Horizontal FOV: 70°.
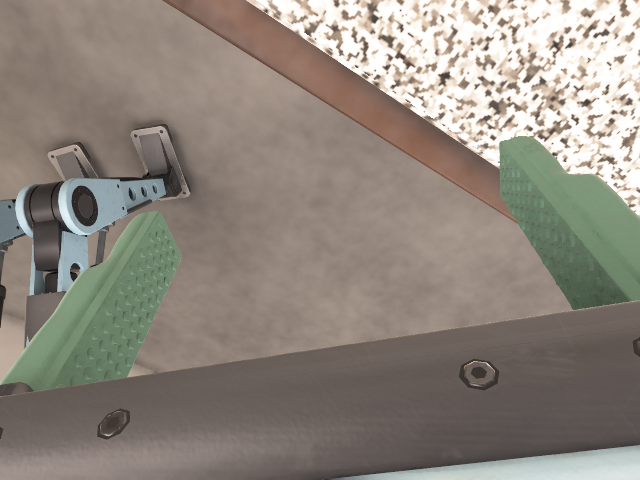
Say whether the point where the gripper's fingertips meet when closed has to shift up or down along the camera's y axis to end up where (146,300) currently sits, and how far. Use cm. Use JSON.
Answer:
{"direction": "down", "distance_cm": 3.0}

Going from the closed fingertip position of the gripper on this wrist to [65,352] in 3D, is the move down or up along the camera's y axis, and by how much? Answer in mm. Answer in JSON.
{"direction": "down", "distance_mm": 37}

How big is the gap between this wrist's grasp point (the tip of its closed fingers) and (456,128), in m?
0.24

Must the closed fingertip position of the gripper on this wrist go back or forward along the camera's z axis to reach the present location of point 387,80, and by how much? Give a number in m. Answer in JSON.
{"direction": "forward", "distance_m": 0.181}

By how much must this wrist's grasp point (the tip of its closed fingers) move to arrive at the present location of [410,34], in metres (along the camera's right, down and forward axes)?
(0.060, -0.129, 0.164)

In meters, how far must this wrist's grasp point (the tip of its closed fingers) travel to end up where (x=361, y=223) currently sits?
1.12

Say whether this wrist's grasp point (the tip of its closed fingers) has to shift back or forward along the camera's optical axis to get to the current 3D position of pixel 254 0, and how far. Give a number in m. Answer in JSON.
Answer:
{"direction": "forward", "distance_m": 0.156}

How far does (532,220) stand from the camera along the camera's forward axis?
0.12m

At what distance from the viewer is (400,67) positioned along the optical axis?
32.8 cm

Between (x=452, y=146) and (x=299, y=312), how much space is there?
43.84 inches

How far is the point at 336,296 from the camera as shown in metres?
1.42

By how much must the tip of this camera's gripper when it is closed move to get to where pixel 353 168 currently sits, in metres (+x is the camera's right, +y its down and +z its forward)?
(0.084, -0.171, 1.025)

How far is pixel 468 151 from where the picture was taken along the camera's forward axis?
1.328ft

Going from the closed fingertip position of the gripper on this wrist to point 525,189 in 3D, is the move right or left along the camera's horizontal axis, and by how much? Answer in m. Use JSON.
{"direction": "right", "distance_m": 0.052}

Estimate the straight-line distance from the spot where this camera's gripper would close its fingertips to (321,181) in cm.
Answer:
105.6

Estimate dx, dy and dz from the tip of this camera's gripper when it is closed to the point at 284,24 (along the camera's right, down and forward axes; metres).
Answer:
(-0.027, -0.137, 0.166)

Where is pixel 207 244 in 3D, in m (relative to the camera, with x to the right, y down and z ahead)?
(-0.323, 0.013, 1.316)

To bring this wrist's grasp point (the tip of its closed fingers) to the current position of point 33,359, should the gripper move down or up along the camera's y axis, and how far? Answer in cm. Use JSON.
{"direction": "down", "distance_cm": 3.9}

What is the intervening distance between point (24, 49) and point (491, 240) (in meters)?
1.25

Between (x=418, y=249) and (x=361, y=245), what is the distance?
16.4cm
